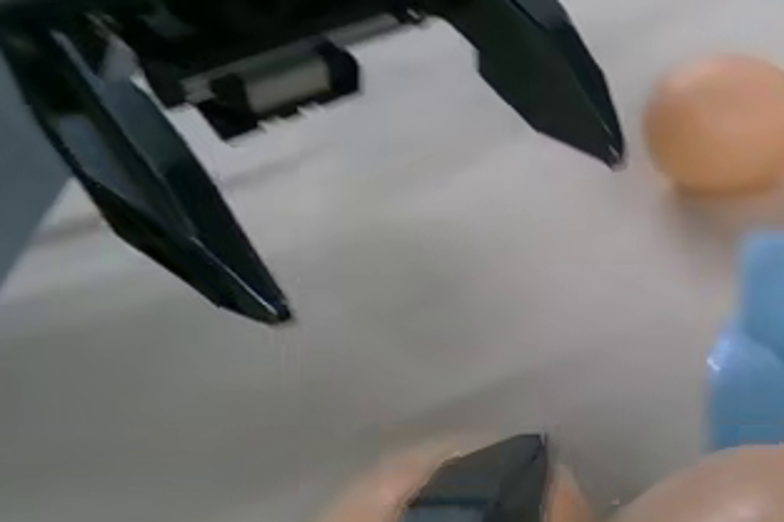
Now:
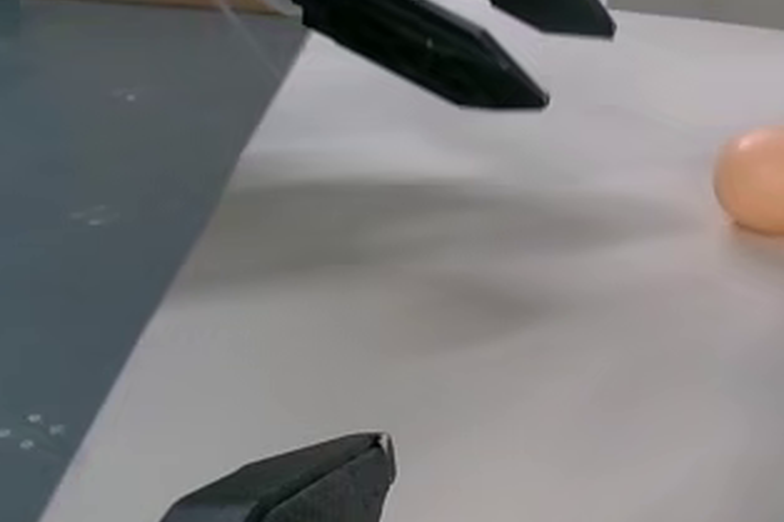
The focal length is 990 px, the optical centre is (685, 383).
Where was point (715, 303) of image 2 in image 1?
[644, 307]
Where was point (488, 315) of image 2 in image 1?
[351, 364]
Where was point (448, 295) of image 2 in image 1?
[308, 339]
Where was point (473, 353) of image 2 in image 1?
[323, 425]
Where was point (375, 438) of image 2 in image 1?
on the gripper
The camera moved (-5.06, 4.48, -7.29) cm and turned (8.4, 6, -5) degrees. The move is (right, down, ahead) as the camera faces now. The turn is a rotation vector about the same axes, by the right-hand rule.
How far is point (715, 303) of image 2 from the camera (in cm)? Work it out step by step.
Same point in image 1: (644, 307)
Lens distortion: small
Corrected for the turn = (644, 307) rotated by (-8.4, -6, 5) degrees = (540, 444)
Shift in x = 540 - 715 = -175 px
Pixels from centre = 540 - 685 = -145 px
Depth = (focal length × move right - pixels from centre × move ahead) / shift = (990 × (-5.06) - (-145) × (-7.29)) / (-175) = (-5009.4 - 1057.05) / (-175) = -6066.45 / (-175) = 34.7 cm
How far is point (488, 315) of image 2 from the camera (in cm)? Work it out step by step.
Same point in image 1: (351, 364)
Lens distortion: small
Corrected for the turn = (351, 364) rotated by (-8.4, -6, 5) degrees = (225, 477)
Shift in x = 225 - 488 = -263 px
Pixels from centre = 225 - 685 = -460 px
Depth = (focal length × move right - pixels from centre × move ahead) / shift = (990 × (-5.06) - (-460) × (-7.29)) / (-263) = (-5009.4 - 3353.4) / (-263) = -8362.8 / (-263) = 31.8 cm
